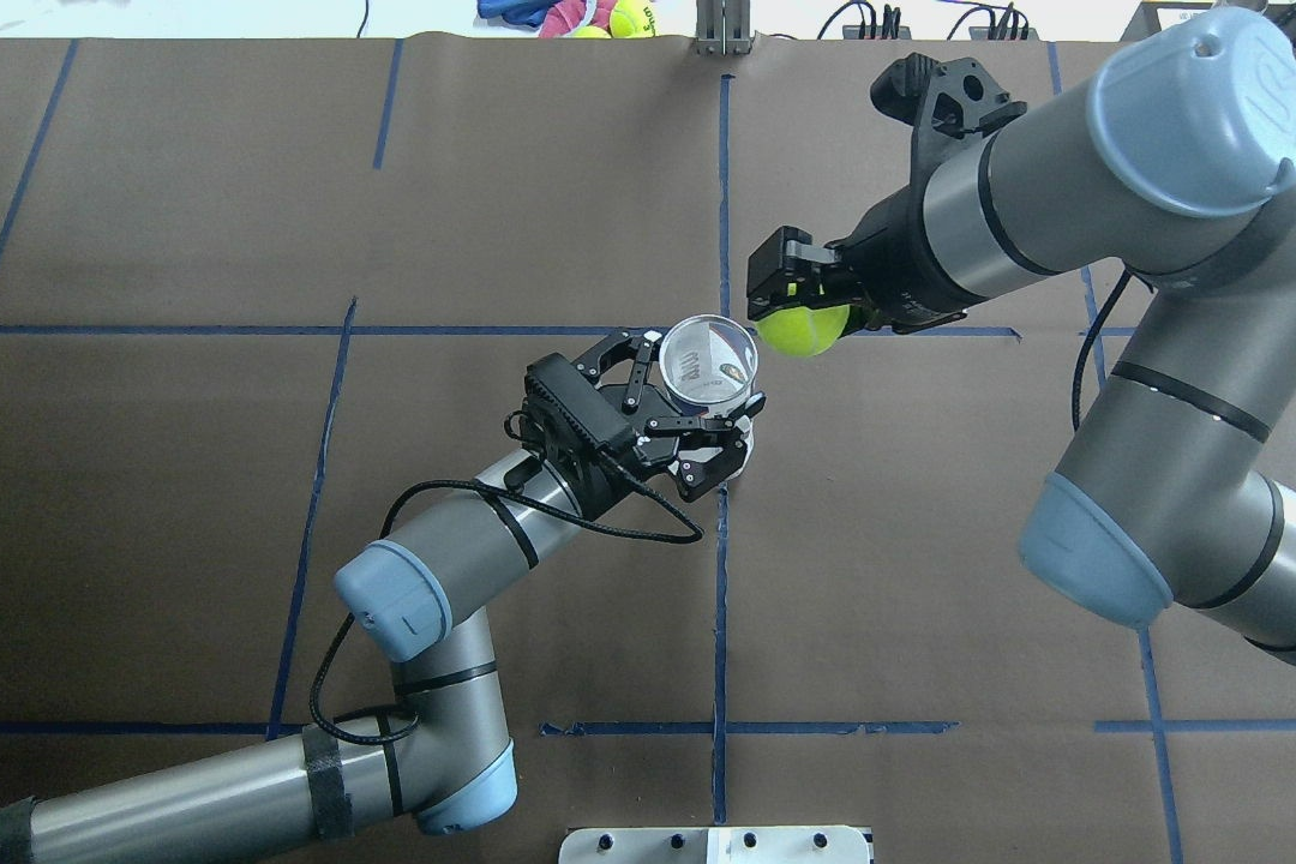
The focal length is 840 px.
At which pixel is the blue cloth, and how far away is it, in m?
(533, 13), 1.171 m
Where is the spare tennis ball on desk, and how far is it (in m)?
(629, 18), 1.114 m
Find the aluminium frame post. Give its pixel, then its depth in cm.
(723, 27), 99.2 cm
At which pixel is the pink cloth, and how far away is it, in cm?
(563, 18), 116.3 cm
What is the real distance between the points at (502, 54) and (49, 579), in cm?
73.7
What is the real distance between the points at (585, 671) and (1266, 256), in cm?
62.9
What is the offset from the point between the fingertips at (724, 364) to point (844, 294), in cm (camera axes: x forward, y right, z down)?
-18.1, 7.6, -2.7
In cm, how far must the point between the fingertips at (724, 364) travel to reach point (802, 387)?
20.9
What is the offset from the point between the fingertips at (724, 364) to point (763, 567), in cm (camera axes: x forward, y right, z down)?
12.4, 3.5, 18.5
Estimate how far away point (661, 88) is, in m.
1.016
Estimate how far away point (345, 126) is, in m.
0.987
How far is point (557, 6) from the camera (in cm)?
116.3
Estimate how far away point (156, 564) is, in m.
0.798
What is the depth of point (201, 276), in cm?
91.2
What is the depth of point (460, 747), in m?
0.605
